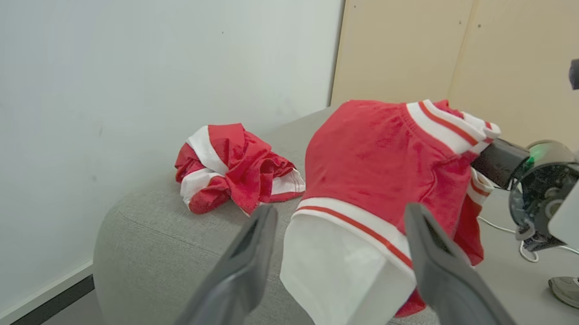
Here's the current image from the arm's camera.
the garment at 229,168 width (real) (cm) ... 17
